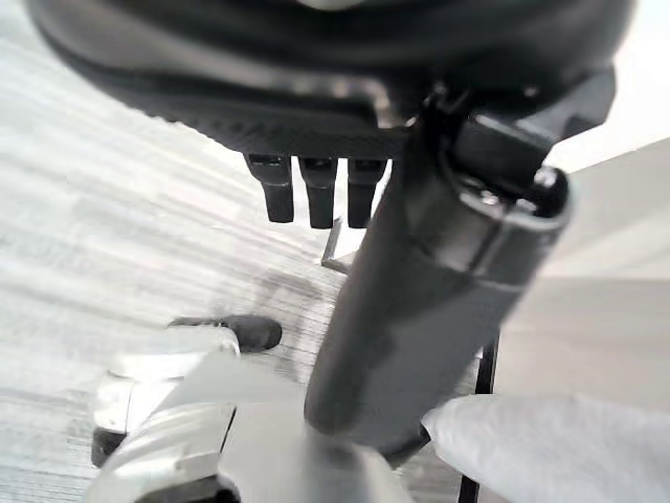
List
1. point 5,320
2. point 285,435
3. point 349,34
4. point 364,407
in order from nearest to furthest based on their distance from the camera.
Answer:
1. point 349,34
2. point 364,407
3. point 285,435
4. point 5,320

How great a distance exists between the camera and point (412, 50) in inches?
2.01

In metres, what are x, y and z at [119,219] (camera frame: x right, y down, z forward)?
(-0.431, -0.083, 0.595)

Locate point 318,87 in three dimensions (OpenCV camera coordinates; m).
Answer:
(-0.005, -0.029, 0.052)

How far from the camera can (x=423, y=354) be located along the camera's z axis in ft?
0.25

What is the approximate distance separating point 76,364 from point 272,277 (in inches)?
14.47

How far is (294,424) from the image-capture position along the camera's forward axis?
131mm

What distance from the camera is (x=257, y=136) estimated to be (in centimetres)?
6.7

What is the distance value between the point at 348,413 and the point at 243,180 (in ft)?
2.29

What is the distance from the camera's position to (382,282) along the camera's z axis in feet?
0.23

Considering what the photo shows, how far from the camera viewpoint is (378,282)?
0.07m

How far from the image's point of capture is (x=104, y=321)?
1.864 ft

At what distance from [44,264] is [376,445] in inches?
27.54

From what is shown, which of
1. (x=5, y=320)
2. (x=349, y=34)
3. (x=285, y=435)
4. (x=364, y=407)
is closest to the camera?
(x=349, y=34)

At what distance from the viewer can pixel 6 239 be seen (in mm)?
529

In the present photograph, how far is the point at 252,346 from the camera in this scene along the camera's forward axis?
569 mm

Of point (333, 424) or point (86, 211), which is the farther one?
point (86, 211)

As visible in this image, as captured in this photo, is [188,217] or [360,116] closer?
[360,116]

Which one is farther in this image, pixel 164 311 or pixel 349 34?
pixel 164 311

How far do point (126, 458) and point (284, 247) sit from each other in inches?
23.39

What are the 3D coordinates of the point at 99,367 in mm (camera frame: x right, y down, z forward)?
(-441, 182, 560)

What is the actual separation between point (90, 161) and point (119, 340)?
335mm
